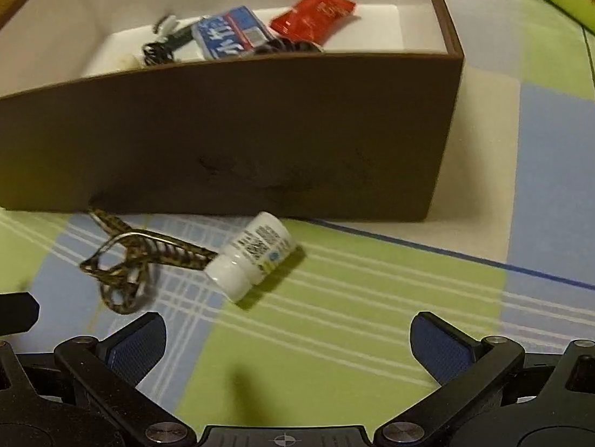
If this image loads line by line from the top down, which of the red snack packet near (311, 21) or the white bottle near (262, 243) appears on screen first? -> the red snack packet
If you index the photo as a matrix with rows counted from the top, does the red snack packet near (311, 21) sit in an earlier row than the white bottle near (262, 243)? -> yes
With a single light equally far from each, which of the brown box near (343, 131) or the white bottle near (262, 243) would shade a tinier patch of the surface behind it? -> the white bottle
